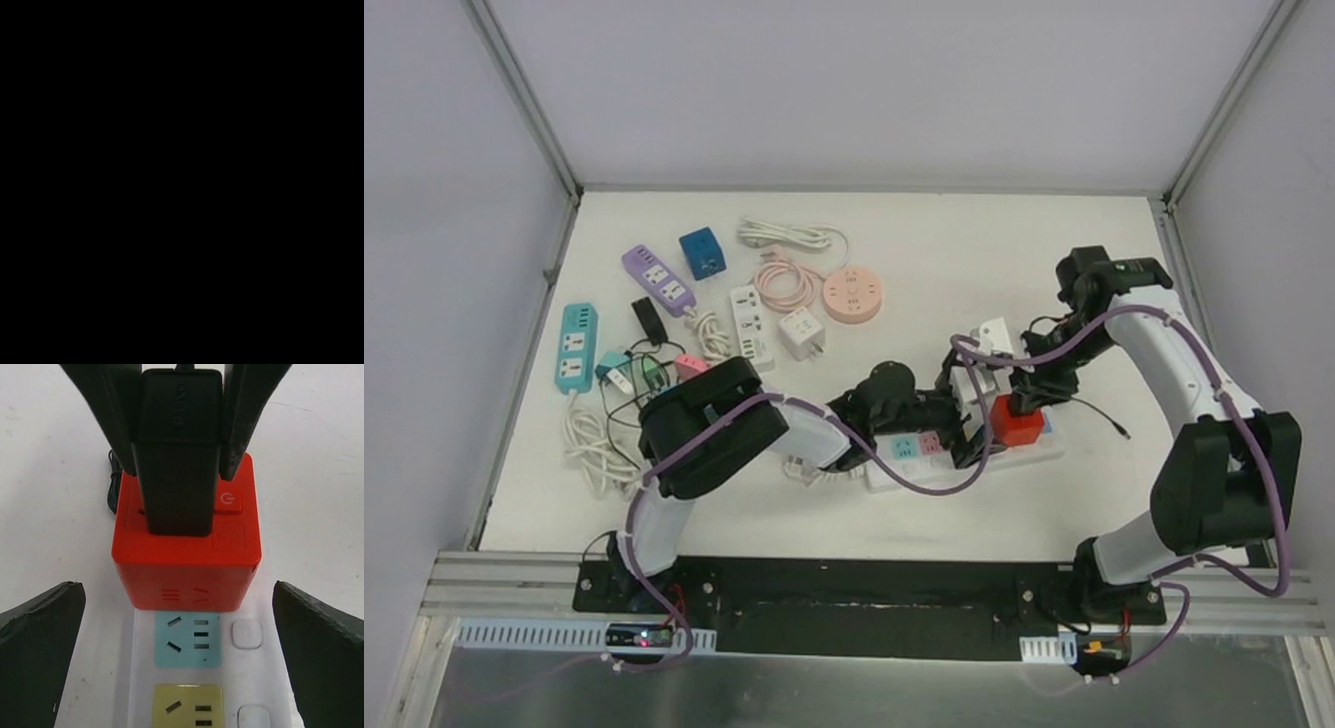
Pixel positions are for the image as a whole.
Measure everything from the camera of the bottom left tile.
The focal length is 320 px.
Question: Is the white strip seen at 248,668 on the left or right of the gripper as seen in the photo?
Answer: right

